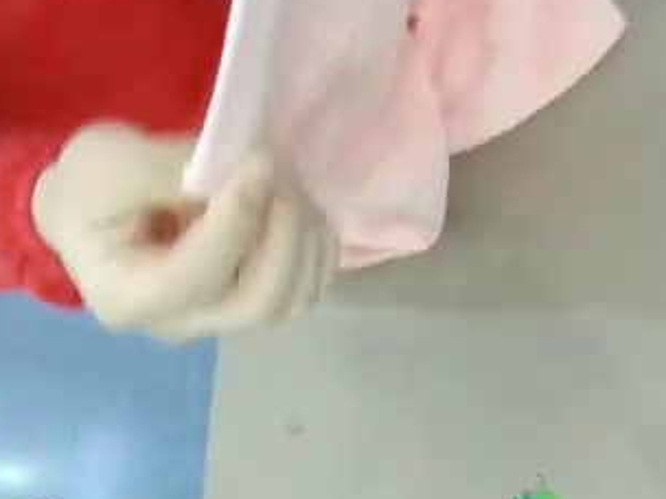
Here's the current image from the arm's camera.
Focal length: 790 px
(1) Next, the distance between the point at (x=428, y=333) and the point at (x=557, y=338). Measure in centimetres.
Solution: About 10.8 cm.
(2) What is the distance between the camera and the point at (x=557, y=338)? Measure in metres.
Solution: I'd estimate 0.574 m.
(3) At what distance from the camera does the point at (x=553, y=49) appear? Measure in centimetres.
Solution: About 54.6 cm.
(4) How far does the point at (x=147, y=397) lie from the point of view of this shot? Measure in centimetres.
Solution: Looks like 201.3 cm.
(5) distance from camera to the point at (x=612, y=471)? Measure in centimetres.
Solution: I'd say 54.0 cm.
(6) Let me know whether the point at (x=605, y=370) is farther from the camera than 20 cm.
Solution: yes
